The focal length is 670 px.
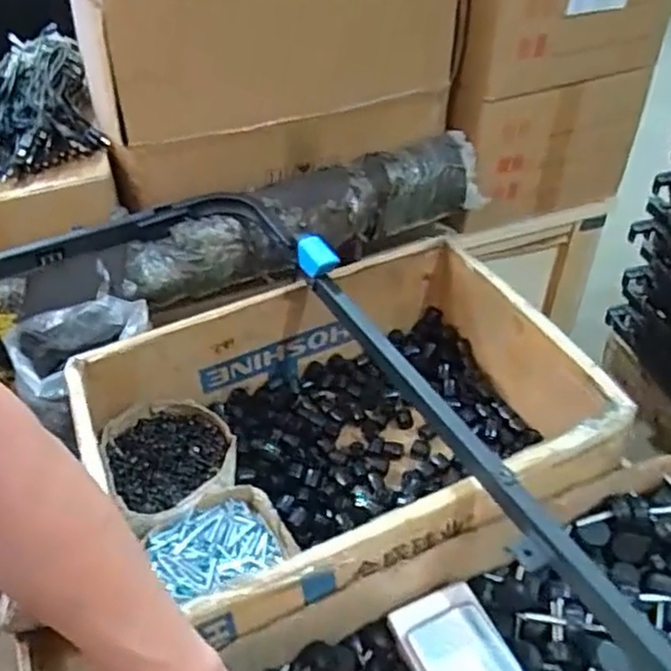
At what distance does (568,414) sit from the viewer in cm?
79.6

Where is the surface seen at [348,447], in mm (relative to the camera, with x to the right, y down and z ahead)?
(16, 143, 869)

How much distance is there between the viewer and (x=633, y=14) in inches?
41.85

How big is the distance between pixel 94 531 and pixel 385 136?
0.830 meters

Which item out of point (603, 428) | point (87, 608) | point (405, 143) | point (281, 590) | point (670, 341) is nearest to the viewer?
point (87, 608)

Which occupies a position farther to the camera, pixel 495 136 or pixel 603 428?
pixel 495 136

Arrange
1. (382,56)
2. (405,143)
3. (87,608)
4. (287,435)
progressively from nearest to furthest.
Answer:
(87,608), (287,435), (382,56), (405,143)

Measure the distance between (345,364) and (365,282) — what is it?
123mm

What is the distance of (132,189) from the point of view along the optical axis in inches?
38.36

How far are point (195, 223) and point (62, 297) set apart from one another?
0.673 feet

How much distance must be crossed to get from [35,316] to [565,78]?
896 mm

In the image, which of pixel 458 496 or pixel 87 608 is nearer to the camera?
pixel 87 608

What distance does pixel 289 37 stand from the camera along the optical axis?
957 mm

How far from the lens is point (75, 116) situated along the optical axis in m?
0.985

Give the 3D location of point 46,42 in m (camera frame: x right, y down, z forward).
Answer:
(-0.550, -0.558, 1.211)

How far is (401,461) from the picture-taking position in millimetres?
850

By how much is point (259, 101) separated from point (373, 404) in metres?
0.546

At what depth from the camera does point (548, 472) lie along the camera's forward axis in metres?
0.671

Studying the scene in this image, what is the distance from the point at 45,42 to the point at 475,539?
115.1 cm

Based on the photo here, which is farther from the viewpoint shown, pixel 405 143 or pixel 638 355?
pixel 638 355

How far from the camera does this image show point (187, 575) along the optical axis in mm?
674

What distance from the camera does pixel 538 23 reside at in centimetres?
101.6

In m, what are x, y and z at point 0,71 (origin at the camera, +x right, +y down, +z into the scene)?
(-0.568, -0.448, 1.075)
